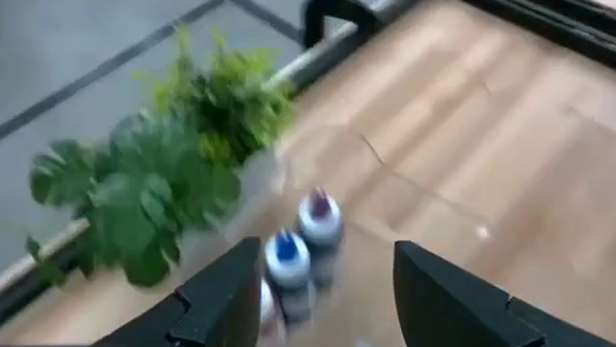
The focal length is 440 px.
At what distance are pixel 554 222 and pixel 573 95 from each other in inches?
6.80

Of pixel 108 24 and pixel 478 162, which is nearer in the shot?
pixel 478 162

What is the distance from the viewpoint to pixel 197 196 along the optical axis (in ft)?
0.964

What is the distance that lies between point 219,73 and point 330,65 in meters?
0.243

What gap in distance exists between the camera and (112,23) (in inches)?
78.85

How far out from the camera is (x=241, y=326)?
78 mm

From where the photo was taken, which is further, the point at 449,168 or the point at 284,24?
the point at 284,24

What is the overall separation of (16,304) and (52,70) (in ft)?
5.846

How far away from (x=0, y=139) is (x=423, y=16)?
1671mm

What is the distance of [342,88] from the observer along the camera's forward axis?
1.662 ft

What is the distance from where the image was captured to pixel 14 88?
1.766m

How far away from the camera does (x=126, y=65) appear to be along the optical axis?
6.011 feet

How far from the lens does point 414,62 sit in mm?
527

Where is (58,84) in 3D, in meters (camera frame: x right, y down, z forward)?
(-1.028, -0.367, 1.772)

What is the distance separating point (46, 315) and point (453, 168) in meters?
0.391

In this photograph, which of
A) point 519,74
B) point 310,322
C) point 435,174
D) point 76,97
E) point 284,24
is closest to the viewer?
point 310,322

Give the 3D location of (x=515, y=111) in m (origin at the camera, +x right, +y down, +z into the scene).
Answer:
(0.223, -0.067, 0.478)

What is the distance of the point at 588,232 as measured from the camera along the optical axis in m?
0.390

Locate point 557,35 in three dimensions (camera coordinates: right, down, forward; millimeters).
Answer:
(301, -166, 539)

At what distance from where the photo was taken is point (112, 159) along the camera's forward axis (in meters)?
0.292

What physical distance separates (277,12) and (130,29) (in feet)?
2.208

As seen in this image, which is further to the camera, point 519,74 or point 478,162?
point 519,74

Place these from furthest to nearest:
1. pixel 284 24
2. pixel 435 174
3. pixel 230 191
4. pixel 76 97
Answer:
pixel 284 24
pixel 76 97
pixel 435 174
pixel 230 191
